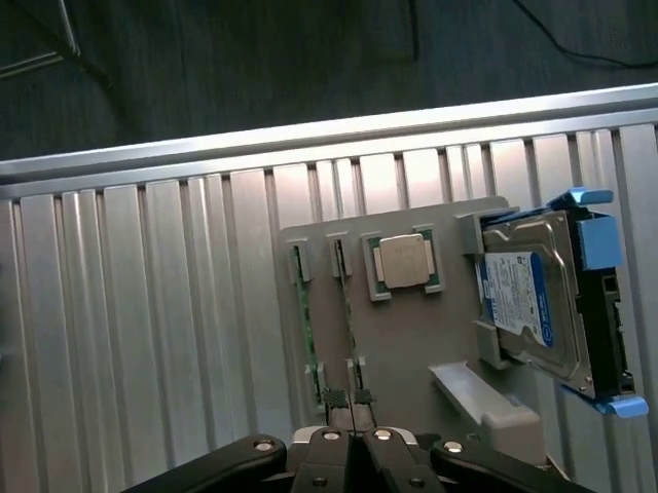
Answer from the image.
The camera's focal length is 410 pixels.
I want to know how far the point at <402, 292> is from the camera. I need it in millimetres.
It's about 358 millimetres away.
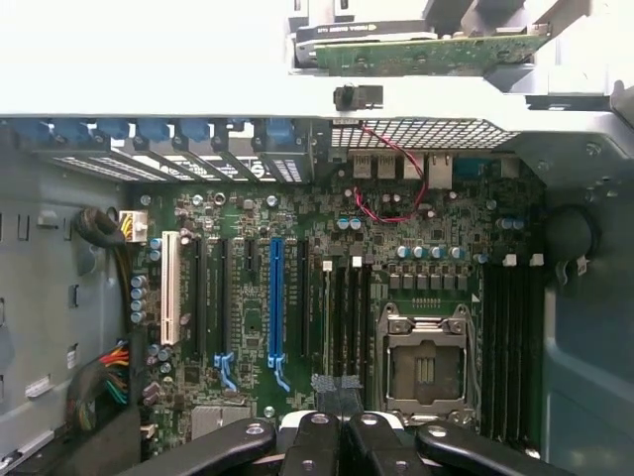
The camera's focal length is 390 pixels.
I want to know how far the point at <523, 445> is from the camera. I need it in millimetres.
It's about 294 millimetres away.
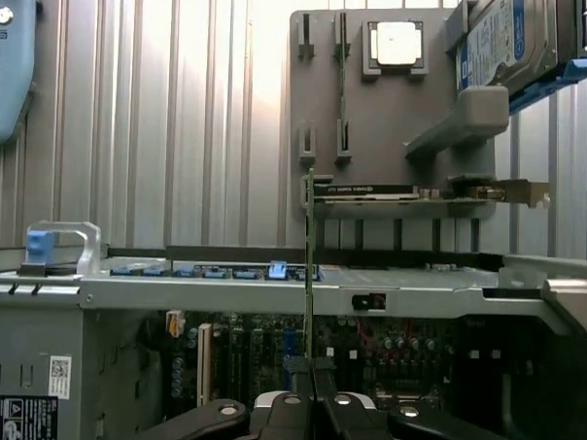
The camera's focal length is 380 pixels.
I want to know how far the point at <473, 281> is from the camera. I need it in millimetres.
It's about 271 millimetres away.
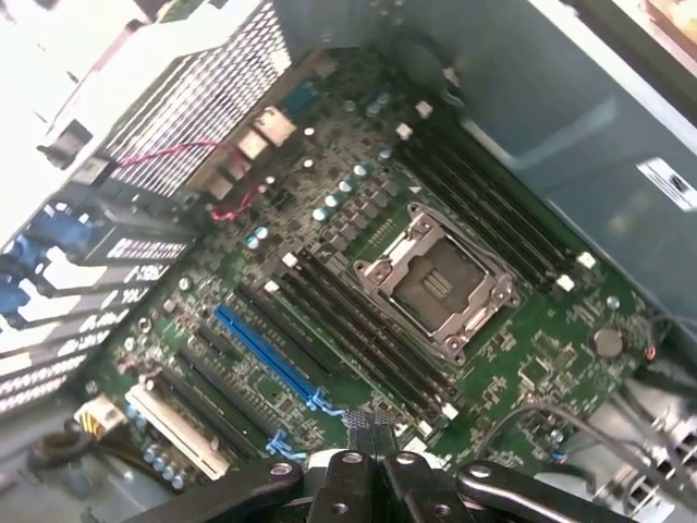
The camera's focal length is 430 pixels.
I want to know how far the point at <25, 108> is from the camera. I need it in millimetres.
It's about 308 millimetres away.
